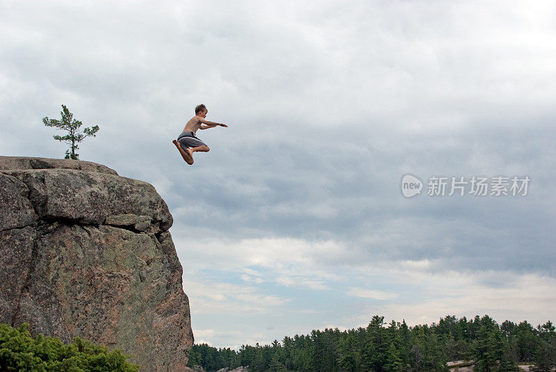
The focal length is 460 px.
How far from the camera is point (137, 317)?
20688 millimetres

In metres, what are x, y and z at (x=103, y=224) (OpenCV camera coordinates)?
(-7.93, 1.74, 21.02)

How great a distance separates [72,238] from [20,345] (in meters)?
6.70

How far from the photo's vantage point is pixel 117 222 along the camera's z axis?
70.1 feet

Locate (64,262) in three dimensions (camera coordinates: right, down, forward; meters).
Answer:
(-8.94, 3.20, 19.31)

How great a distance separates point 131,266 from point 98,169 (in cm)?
579

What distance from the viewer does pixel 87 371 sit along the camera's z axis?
554 inches

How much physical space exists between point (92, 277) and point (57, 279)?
1.39 metres

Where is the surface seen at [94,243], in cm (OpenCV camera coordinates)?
(-805, 253, 2022)

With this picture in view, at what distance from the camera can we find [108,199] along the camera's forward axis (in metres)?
21.3

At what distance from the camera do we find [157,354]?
69.6 ft

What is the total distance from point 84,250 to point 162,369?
6591mm

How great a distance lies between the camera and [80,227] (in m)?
20.2

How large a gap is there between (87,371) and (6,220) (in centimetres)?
755

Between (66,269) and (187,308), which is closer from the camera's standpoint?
(66,269)

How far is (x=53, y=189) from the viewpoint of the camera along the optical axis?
19500mm

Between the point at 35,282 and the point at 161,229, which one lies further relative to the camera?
the point at 161,229

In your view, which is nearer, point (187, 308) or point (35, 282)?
point (35, 282)

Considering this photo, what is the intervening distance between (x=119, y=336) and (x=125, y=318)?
745mm

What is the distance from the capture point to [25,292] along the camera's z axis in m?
18.3

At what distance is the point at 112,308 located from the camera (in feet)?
65.8
